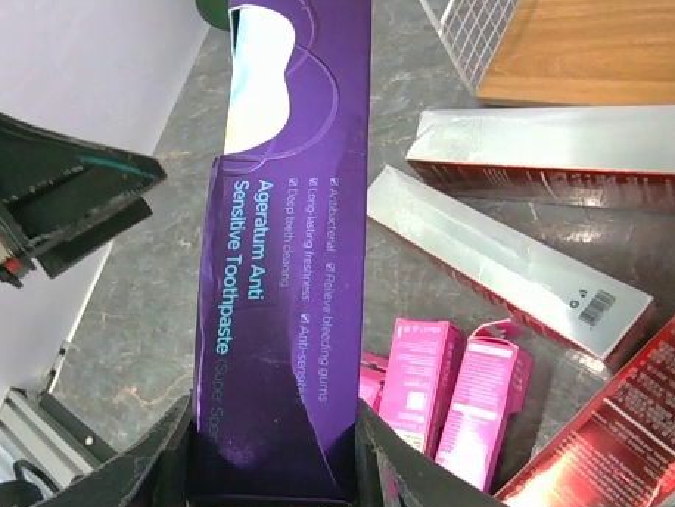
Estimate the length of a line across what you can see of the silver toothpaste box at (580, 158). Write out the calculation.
Real size ≈ 5.9 cm
Endpoints: (580, 108), (580, 205)
Size in the image = 205 - 108 = 97 px
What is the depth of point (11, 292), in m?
0.713
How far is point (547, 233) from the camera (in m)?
0.381
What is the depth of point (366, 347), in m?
0.442
